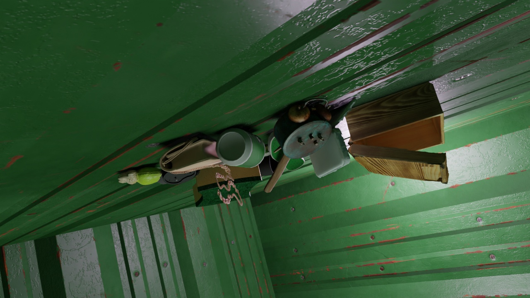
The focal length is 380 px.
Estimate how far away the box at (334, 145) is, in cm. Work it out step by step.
Edges: (355, 99), (318, 177)
Real size ≈ 22.0 cm
Size in pixels = √((355 - 318)² + (177 - 99)²) = 86 px
Distance = focal length × real size / size in pixels = 380 × 22.0 / 86 = 97.2 cm
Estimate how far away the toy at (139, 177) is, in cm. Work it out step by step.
Edges: (118, 181), (161, 173)
Real size ≈ 12.2 cm
Size in pixels = √((161 - 118)² + (181 - 173)²) = 44 px
Distance = focal length × real size / size in pixels = 380 × 12.2 / 44 = 105.4 cm
